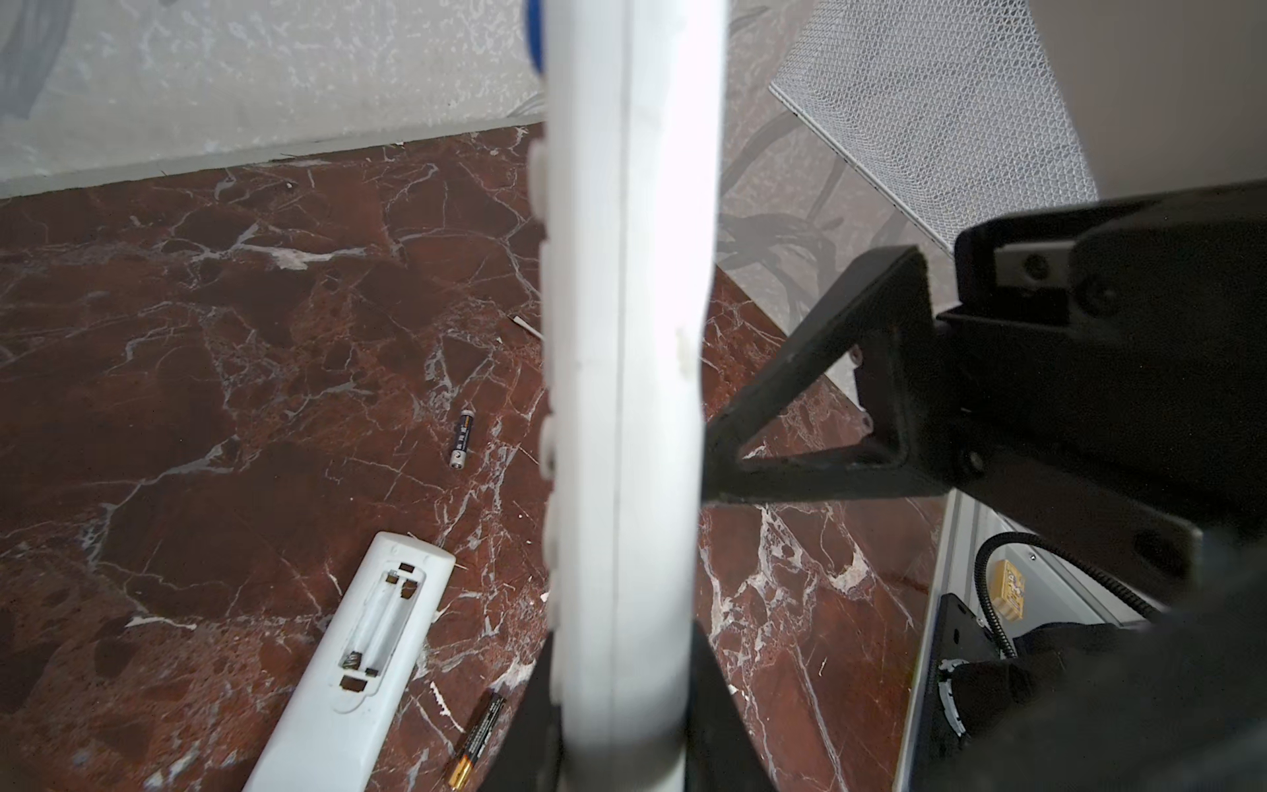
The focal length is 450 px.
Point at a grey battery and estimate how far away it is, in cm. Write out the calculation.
Pixel: (468, 414)
Edge pixels: (455, 469), (467, 410)
Apparent size = √((467 - 455)² + (469 - 410)²) = 60 px
Physical size ≈ 4.3 cm
Distance from the camera = focal length · physical size / apparent size = 450 · 4.3 / 60 = 32.2 cm
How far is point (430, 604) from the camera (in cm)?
26.1
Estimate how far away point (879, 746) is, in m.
0.36
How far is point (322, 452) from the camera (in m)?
0.29
